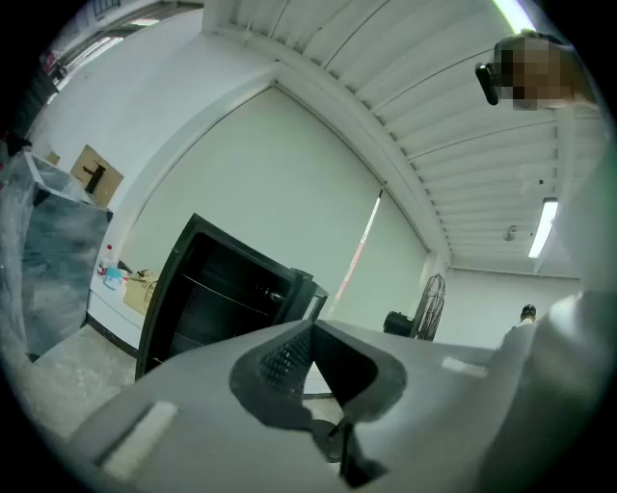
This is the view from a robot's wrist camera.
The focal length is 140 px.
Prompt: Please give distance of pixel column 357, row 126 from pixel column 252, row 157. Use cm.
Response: Around 115.2 centimeters, point to point.

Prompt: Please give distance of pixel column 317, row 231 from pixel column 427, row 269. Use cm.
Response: Around 231.2 centimeters, point to point.

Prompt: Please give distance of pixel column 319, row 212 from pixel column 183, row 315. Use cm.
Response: Around 114.1 centimeters, point to point.

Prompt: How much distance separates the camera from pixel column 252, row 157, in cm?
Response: Around 95.8 centimeters.

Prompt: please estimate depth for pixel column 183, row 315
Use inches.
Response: I'd say 19.2 inches.

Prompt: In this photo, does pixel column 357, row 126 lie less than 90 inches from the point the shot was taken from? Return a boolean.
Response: True

